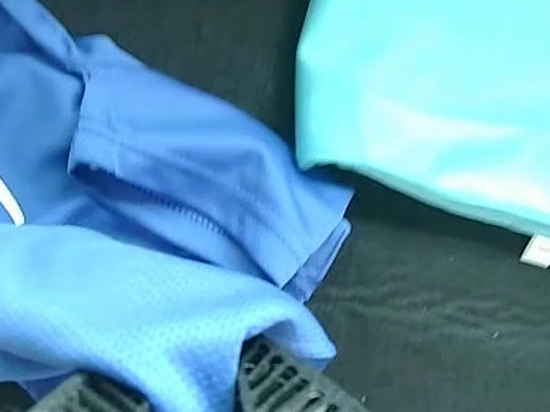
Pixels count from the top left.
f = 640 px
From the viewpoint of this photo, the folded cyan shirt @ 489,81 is 0.296 m away.
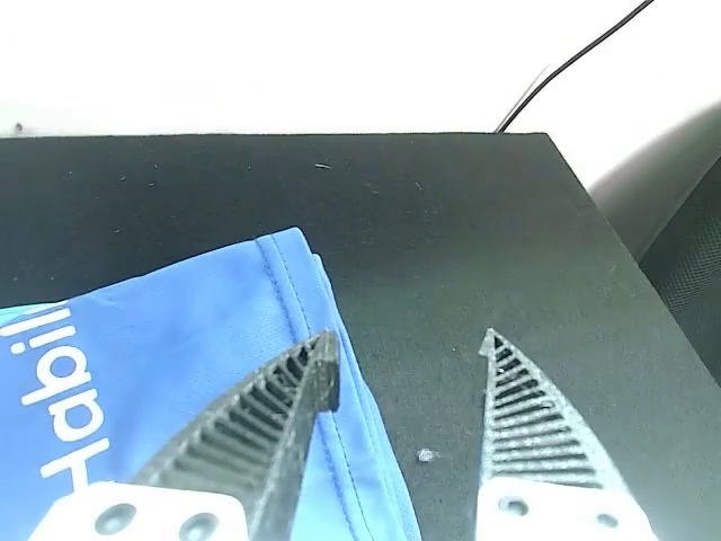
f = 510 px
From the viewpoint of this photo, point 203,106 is 0.286 m away.
